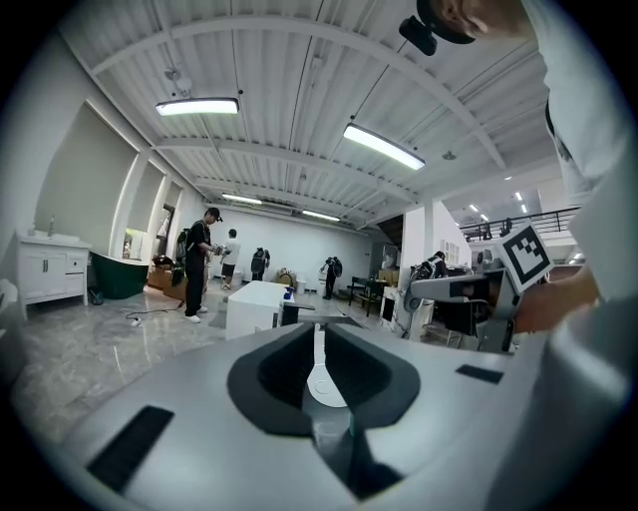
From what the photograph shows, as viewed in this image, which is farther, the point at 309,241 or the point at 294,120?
the point at 309,241

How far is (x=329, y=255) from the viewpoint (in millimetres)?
4835

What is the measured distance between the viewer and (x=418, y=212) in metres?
3.35

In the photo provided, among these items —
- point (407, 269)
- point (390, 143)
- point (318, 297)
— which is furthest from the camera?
point (318, 297)

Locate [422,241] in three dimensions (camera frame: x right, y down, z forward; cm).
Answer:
(256.0, -26.4, 331.5)

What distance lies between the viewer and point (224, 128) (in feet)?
5.66

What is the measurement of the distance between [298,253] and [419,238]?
11.087ft

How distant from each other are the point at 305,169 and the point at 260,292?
2435mm

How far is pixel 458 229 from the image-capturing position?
3.88 meters

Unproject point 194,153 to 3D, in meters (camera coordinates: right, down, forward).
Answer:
(-2.539, -2.014, 2.217)

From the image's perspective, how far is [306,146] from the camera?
7.042 ft

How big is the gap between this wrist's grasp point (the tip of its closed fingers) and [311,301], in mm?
3955

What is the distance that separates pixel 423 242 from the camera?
3315mm

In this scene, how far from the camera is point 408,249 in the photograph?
10.697 feet

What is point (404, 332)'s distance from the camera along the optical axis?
2342mm

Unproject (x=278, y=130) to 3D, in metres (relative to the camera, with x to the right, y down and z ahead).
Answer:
(-0.602, -1.804, 1.839)

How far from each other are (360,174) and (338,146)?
72.8 cm

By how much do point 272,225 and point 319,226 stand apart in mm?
1447

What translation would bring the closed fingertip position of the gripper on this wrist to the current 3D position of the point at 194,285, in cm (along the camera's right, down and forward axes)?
(-167.7, 40.9, 155.0)

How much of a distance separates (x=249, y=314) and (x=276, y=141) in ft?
8.37

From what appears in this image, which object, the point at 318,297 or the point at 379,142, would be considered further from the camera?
the point at 318,297

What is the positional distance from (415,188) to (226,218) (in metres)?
5.07

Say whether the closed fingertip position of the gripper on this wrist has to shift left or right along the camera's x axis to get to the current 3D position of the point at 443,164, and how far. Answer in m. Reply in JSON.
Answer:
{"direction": "right", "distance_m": 1.994}

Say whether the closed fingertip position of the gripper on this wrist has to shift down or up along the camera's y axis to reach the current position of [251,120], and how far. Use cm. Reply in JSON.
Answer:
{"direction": "up", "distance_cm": 192.3}

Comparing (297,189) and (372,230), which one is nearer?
(297,189)

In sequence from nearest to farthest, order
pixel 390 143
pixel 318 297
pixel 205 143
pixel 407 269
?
pixel 390 143, pixel 205 143, pixel 407 269, pixel 318 297

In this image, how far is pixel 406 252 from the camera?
324.9 centimetres
